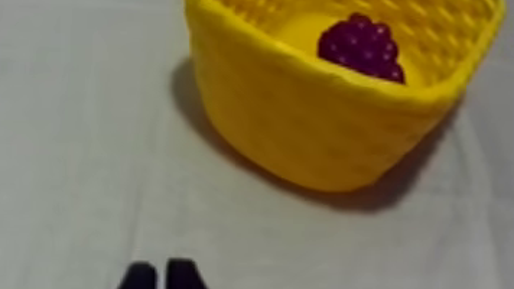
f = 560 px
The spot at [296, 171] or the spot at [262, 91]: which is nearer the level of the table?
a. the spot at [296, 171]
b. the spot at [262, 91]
a. the spot at [296, 171]

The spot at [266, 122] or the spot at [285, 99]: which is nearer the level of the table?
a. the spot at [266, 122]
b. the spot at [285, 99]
a. the spot at [266, 122]

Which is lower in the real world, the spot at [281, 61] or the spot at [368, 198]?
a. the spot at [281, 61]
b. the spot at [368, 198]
b. the spot at [368, 198]

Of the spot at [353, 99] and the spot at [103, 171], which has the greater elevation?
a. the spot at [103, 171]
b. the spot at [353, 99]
b. the spot at [353, 99]

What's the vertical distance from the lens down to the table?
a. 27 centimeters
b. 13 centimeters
a. 27 centimeters

